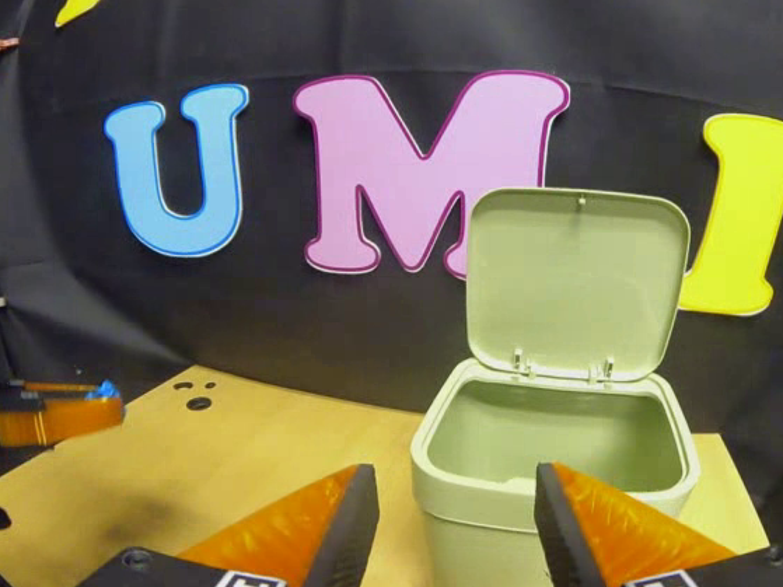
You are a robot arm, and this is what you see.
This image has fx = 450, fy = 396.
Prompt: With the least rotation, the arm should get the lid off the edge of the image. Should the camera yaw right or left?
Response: left

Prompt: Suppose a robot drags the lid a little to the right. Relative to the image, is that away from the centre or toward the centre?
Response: away from the centre

